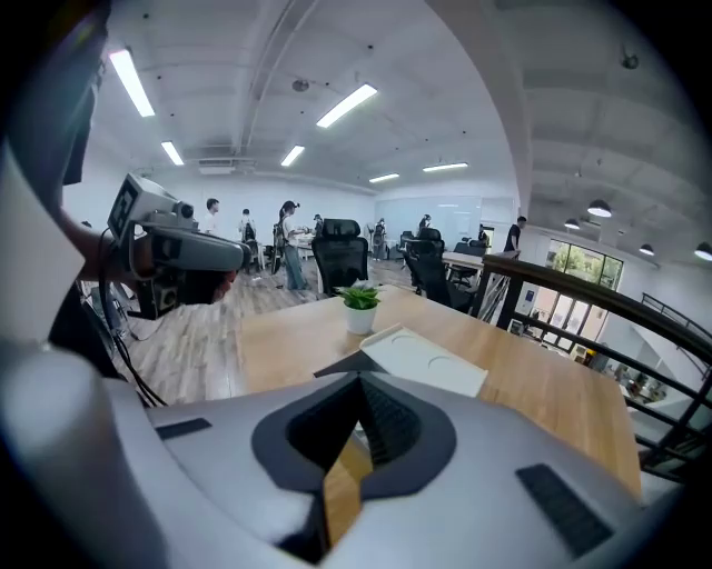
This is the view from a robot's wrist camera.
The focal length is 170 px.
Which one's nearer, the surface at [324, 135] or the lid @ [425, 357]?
The lid @ [425, 357].
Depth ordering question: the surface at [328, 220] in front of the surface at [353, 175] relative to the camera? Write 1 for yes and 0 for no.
1
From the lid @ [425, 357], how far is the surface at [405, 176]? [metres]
6.55 m.
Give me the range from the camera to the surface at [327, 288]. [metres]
1.36 m.
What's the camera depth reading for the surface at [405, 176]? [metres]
5.17 m.
